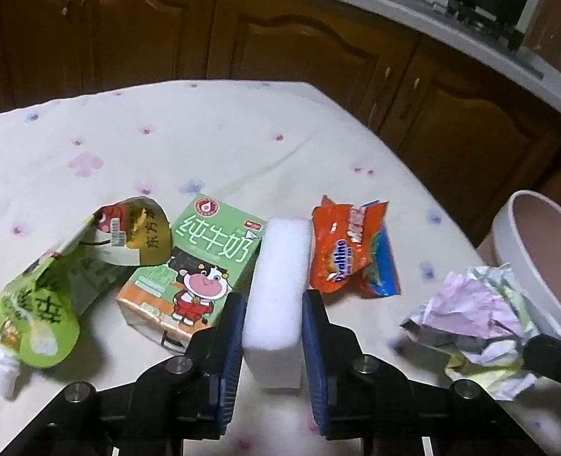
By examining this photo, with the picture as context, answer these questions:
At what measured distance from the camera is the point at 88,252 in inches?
5.83

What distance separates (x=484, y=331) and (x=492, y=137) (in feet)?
2.407

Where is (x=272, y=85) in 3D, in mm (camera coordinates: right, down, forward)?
(-9, -169, 383)

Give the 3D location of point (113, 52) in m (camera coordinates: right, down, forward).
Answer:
(-0.460, -0.484, 0.777)

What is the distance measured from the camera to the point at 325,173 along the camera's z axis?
28.3 cm

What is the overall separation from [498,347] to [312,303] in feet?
0.335

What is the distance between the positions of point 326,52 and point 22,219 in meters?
0.675

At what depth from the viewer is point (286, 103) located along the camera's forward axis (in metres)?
0.342

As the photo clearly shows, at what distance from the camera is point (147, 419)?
0.061 meters

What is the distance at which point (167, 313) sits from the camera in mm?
146

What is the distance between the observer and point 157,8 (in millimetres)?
678

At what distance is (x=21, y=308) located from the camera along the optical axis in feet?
0.390

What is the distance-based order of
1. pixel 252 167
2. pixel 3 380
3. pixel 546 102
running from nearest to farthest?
pixel 3 380 < pixel 252 167 < pixel 546 102

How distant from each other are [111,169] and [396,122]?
0.673m

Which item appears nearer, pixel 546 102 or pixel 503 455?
pixel 503 455

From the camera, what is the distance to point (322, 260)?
0.609ft

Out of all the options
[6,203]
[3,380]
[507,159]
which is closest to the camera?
[3,380]

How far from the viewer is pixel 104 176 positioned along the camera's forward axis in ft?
0.750

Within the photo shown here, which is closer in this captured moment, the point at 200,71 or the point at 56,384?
the point at 56,384

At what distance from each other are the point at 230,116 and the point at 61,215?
0.179 metres

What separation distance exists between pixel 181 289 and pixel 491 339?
5.96 inches

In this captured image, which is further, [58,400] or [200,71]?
[200,71]

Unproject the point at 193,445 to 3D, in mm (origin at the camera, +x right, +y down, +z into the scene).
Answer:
(-40, 103, 134)
